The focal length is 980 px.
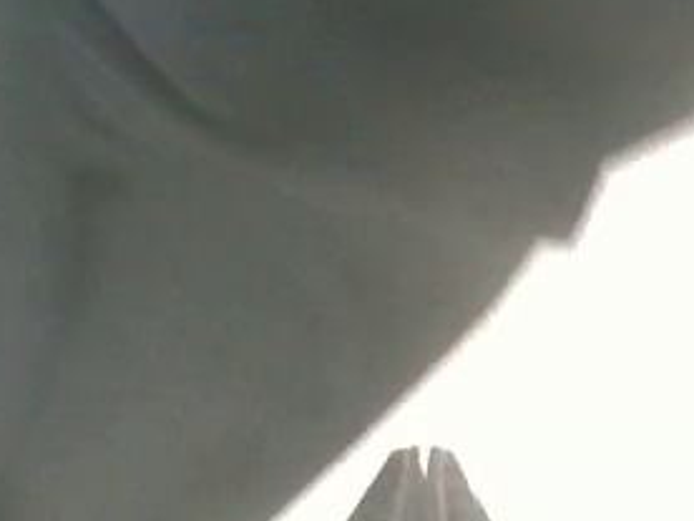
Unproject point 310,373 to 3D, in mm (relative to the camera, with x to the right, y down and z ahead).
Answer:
(-9, 28, 242)

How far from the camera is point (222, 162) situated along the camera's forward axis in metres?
0.219

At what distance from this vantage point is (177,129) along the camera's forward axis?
221 mm

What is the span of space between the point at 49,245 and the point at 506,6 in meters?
0.137

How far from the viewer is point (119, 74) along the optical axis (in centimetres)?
22.1

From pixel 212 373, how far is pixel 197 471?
42 mm

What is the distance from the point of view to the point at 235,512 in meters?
0.286

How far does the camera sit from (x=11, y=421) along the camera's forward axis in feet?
1.012

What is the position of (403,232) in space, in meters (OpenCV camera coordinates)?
(0.012, -0.006, 0.208)

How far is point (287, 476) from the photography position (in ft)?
0.877

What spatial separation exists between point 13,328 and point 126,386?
0.118 feet

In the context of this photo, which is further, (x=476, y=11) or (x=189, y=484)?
(x=189, y=484)

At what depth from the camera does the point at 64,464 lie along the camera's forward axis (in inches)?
12.25

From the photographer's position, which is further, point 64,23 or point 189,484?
point 189,484

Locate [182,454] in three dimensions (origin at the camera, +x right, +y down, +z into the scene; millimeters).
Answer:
(-47, 56, 282)

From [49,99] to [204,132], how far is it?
0.041 m

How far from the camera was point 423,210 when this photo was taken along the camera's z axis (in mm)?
203

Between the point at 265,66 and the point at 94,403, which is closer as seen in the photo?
the point at 265,66

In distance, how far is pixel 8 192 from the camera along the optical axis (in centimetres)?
25.2

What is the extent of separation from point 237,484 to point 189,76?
4.81 inches

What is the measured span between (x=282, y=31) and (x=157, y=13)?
2.8 centimetres
